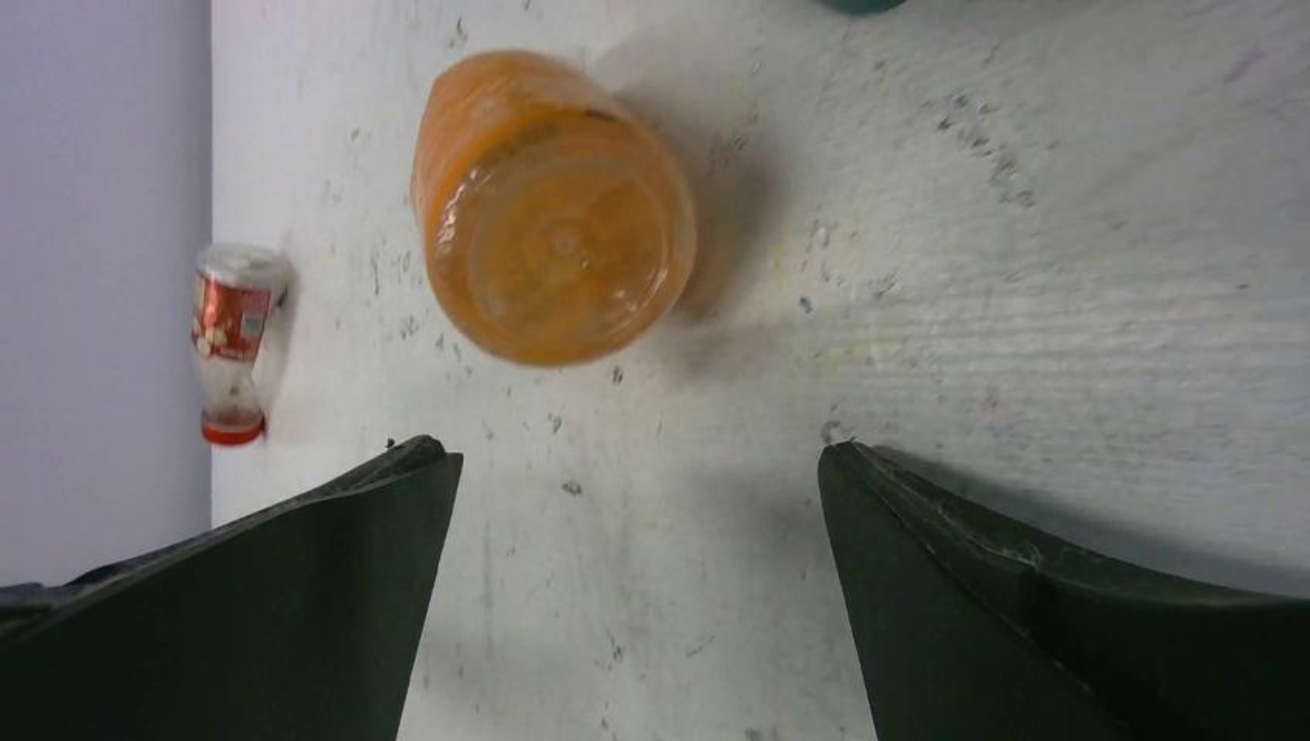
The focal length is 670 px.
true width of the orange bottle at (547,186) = 6cm.
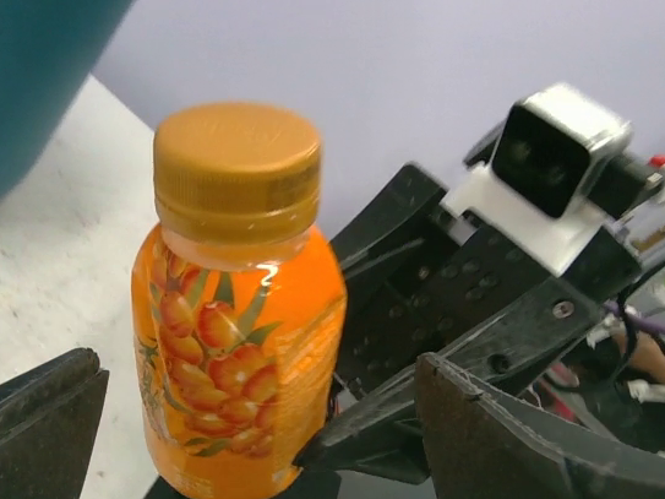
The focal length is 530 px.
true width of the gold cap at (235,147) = 4cm.
